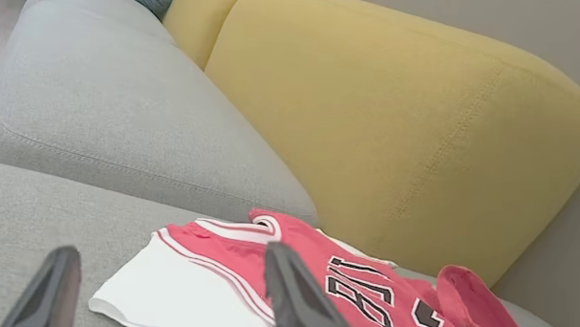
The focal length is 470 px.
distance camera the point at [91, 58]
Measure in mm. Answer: About 864 millimetres
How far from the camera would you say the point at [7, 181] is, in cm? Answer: About 36.0 centimetres
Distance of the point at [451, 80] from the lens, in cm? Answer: About 76.8 centimetres
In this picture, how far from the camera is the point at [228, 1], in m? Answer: About 1.707 metres
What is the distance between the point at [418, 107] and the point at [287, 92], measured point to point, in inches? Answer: About 15.8 inches
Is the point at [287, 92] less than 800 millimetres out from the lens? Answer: No
